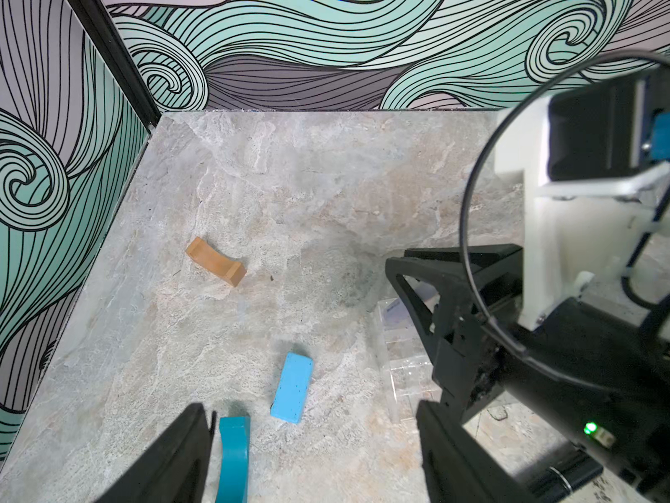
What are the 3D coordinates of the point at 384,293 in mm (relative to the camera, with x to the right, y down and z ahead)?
(59, 49, 350)

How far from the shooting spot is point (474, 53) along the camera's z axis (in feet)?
1.582

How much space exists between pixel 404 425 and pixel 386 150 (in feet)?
1.198

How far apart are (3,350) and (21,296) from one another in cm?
5.7

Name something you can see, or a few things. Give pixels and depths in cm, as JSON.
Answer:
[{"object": "light blue block", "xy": [292, 388], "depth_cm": 26.9}, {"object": "teal curved block", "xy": [234, 457], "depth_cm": 25.5}]

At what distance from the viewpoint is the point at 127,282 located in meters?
0.344

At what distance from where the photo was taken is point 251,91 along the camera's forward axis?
1.659 feet

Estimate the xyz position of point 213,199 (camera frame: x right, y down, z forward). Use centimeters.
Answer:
(-18.3, -7.3, 41.2)

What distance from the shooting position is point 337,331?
32.6 centimetres

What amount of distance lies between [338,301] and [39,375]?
38.6cm

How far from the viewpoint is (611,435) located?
0.118 metres

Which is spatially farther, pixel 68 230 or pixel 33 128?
pixel 68 230

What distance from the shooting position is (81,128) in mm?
385

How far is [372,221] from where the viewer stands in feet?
1.313

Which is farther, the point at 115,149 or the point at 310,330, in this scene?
the point at 115,149

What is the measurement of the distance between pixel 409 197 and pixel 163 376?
0.381 metres

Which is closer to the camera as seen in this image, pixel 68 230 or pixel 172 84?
pixel 68 230

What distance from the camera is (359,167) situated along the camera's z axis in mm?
450
